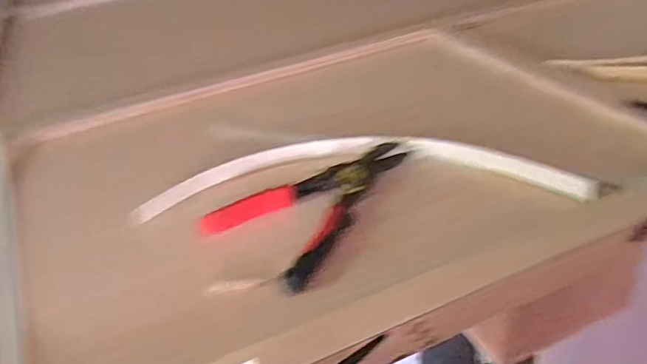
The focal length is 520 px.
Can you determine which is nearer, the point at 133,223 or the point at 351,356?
the point at 351,356

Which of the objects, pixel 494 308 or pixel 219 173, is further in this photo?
pixel 219 173

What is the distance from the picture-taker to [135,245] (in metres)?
0.521

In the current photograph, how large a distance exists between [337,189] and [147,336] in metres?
0.230

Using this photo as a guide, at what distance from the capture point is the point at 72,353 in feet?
1.363

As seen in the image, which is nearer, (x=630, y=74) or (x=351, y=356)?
(x=351, y=356)

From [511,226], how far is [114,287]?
358 mm

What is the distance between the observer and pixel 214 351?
1.421 ft

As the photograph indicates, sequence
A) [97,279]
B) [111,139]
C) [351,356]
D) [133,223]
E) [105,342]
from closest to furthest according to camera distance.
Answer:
[351,356]
[105,342]
[97,279]
[133,223]
[111,139]

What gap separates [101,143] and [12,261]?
201 mm

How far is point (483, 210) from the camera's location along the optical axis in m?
0.478

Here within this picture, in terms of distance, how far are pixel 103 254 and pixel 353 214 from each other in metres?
0.247

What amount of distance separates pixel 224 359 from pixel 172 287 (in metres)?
0.089

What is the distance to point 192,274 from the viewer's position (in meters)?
0.487

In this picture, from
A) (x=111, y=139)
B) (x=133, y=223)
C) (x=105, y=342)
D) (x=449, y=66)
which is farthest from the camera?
(x=449, y=66)

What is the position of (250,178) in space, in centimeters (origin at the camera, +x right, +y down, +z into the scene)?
(-8.1, -0.4, 57.7)

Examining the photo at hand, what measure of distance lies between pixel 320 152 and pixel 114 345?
1.002ft

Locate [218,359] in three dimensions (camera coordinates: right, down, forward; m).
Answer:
(-0.085, 0.145, 0.428)

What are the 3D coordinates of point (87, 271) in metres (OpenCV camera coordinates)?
(-0.221, 0.084, 0.490)

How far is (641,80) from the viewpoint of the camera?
0.748 m

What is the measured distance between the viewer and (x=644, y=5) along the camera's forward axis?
2.882 ft

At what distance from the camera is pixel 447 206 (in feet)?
1.623

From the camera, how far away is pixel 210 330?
0.445 meters
